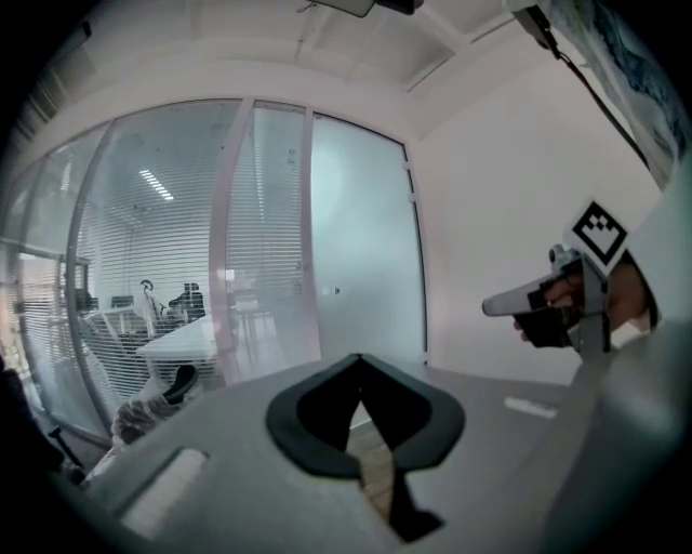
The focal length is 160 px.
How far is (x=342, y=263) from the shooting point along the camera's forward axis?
2.950ft

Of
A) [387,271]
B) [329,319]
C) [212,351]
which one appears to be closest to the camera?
[212,351]

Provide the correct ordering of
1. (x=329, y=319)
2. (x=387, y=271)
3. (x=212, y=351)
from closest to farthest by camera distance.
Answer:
(x=212, y=351) → (x=329, y=319) → (x=387, y=271)

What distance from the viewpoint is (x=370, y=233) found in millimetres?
998

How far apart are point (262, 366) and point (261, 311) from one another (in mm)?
269

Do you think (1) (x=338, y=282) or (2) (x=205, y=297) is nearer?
(2) (x=205, y=297)

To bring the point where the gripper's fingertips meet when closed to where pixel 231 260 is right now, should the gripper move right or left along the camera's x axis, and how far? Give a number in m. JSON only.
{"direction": "left", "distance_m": 0.539}

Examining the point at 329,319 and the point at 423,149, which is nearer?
the point at 329,319

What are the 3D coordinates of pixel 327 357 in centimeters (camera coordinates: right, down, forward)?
(-13.3, 45.4, 81.9)

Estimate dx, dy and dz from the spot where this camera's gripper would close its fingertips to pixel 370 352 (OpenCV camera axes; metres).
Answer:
(0.108, 0.432, 0.835)

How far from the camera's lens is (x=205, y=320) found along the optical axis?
54.4 centimetres

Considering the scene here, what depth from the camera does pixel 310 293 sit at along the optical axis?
2.585ft

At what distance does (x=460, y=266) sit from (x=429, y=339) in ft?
1.949

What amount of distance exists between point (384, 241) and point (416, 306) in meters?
0.546

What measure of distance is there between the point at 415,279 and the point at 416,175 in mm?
889

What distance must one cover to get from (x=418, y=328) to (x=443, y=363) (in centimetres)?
38.2

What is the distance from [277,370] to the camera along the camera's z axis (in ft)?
2.228

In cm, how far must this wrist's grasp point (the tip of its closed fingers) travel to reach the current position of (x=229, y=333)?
75.7

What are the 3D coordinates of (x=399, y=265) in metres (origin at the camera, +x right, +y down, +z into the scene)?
(0.332, -0.059, 1.095)

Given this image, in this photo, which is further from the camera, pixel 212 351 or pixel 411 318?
pixel 411 318

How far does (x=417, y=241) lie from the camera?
120.1 cm

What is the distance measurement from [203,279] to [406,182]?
147.9cm

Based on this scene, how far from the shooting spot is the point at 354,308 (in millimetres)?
914

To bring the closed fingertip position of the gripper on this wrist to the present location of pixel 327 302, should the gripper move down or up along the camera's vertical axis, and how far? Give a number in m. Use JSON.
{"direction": "down", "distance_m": 0.096}

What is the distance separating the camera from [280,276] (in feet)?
2.393

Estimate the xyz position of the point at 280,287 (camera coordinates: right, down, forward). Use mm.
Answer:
(-334, 62, 725)

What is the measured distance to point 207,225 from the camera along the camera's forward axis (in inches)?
22.38
